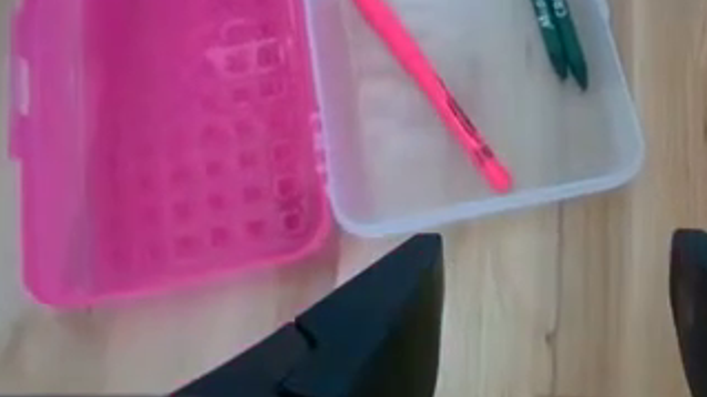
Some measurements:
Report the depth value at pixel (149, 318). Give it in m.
0.354

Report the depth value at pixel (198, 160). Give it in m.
0.363

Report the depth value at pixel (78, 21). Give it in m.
0.395

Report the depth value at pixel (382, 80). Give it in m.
0.347

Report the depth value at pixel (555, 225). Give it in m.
0.315

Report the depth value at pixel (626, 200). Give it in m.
0.309

